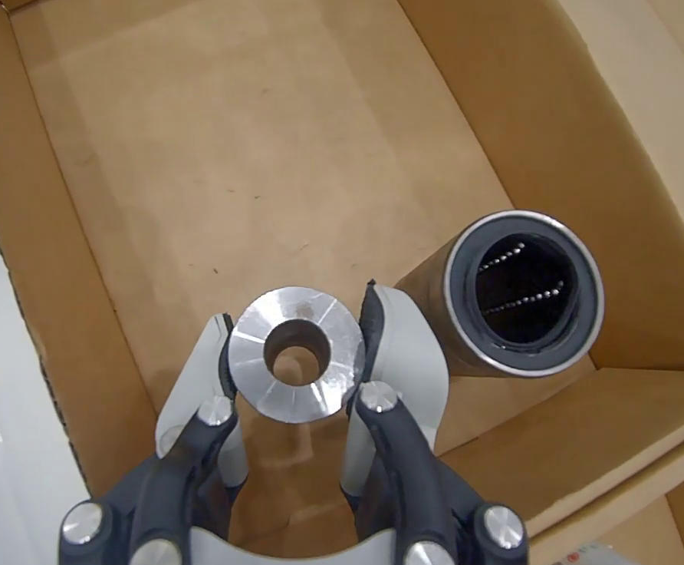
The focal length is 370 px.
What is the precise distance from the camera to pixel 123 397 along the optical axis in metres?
0.129

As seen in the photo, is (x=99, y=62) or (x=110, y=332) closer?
(x=110, y=332)

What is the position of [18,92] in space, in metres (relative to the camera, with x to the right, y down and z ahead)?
(-0.151, -0.090, 0.156)

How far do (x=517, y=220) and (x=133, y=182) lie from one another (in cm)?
16.8

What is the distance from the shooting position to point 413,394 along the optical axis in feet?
0.311

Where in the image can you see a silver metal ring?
(260, 368)

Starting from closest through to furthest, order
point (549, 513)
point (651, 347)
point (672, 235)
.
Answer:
1. point (549, 513)
2. point (672, 235)
3. point (651, 347)

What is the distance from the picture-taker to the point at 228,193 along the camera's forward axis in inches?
7.02

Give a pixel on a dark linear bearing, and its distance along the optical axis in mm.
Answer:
(521, 302), 137 mm

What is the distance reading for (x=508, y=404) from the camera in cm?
17.7

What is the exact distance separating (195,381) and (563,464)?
125mm

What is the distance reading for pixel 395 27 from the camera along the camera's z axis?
21.2cm

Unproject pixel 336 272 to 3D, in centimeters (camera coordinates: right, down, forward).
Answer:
(-0.5, -0.5, 17.8)

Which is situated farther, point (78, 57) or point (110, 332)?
point (78, 57)

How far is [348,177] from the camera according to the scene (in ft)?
0.620

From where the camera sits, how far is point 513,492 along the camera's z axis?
0.119 m

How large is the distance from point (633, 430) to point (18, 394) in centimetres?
25.2

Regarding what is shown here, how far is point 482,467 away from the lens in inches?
5.66

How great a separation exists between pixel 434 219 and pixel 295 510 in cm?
15.3
